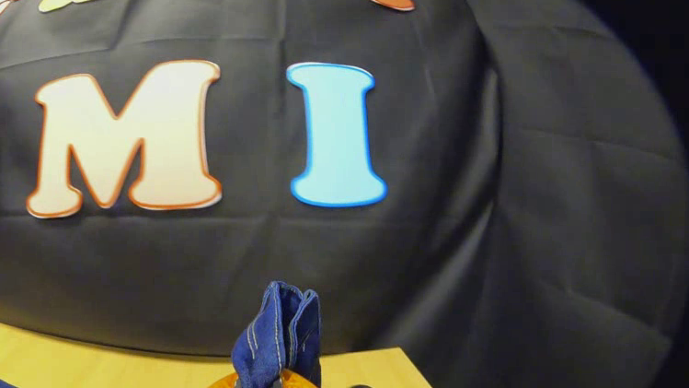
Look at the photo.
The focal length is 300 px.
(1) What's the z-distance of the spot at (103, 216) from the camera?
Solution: about 35.8cm
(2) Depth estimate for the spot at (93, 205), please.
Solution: about 34.9cm
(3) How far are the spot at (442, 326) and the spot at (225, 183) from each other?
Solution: about 61.6cm
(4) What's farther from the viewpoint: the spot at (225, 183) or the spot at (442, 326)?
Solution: the spot at (442, 326)
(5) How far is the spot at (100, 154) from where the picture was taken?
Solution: about 33.7cm
